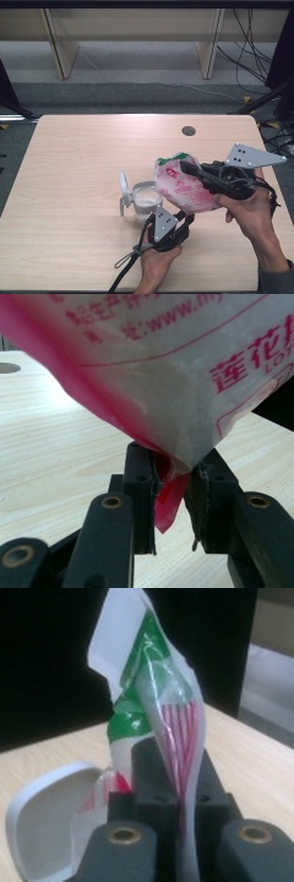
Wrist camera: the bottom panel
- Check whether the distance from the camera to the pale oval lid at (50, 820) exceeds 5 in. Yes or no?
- yes
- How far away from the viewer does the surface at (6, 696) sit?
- 109 cm
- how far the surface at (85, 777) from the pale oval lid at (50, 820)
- 3 cm
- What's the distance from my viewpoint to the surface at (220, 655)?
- 147 cm
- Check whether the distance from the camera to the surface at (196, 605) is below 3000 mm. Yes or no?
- yes
